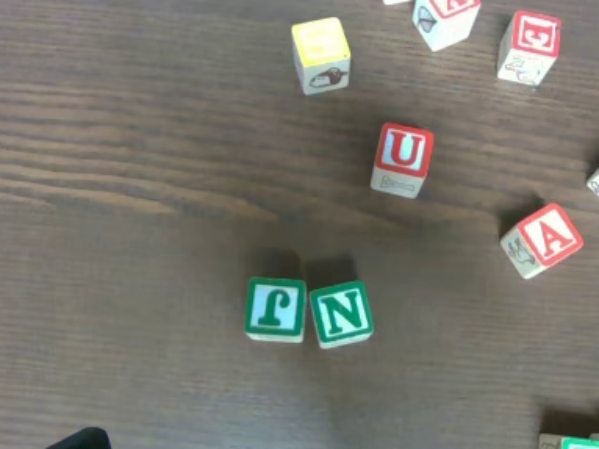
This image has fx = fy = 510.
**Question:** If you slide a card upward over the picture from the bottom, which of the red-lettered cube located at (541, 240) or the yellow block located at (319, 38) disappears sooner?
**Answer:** the red-lettered cube

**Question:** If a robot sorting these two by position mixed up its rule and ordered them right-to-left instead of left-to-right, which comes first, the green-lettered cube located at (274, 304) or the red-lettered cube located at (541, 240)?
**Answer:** the red-lettered cube

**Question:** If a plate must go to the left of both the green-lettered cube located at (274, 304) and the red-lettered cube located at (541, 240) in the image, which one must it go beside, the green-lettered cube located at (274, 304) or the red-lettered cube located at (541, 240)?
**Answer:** the green-lettered cube

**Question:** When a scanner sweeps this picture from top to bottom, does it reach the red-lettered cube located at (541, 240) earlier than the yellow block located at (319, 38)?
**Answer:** no

